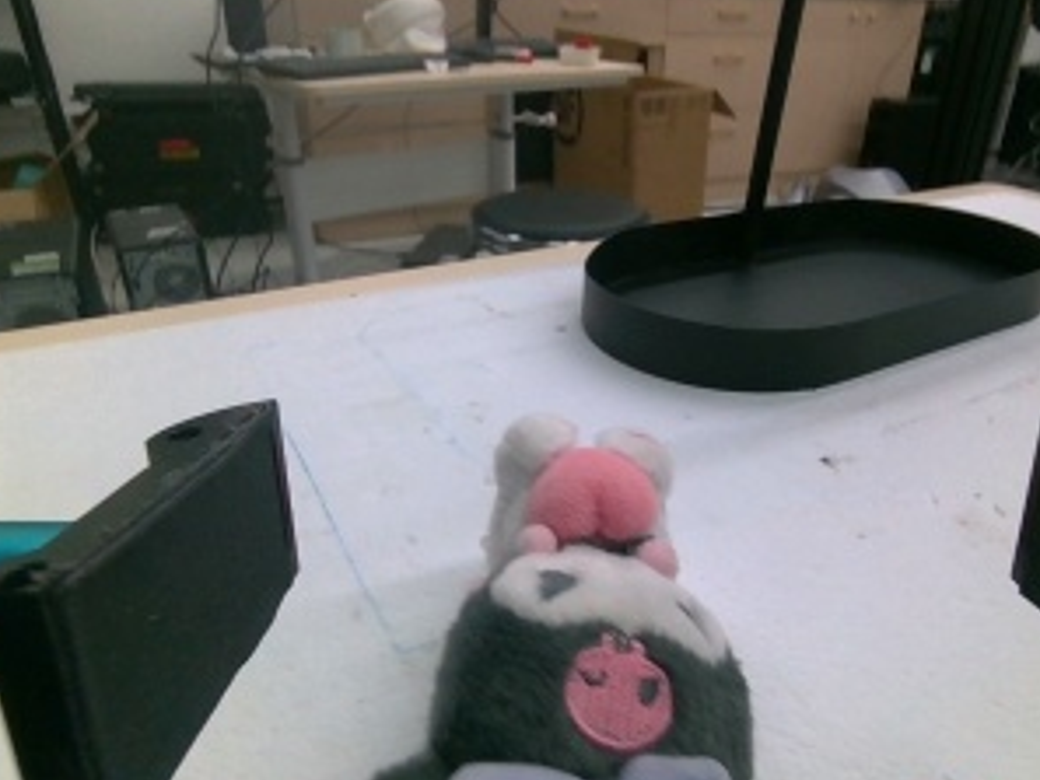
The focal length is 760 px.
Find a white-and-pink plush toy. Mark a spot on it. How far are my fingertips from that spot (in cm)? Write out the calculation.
Where the fingertips would meet: pixel (643, 442), depth ≈ 11.4 cm
White-and-pink plush toy: pixel (579, 494), depth ≈ 17.0 cm
Ahead = object depth − fingertip depth = 17.0 − 11.4 = 5.6 cm
Right of the fingertips ≈ -0.9 cm
Down from the fingertips ≈ 1.6 cm
Straight-line distance = √(ahead² + right² + down²) = √(5.6² + (-0.9)² + 1.6²) = 5.9 cm
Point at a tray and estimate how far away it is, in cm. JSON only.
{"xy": [873, 278], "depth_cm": 46.4}
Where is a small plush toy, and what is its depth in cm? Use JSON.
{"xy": [590, 718], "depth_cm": 12.5}
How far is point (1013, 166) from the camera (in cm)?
344.0
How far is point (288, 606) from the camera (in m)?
0.212
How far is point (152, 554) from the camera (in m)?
0.065
